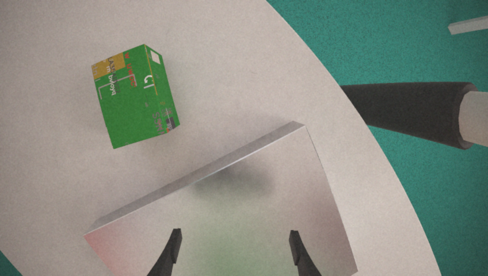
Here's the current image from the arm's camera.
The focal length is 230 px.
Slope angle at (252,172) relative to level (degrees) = 0
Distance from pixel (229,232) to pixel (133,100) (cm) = 12.3
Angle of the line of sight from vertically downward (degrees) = 11
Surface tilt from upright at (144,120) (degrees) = 90
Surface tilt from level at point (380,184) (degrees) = 0
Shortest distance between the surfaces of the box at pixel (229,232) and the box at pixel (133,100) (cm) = 4.1
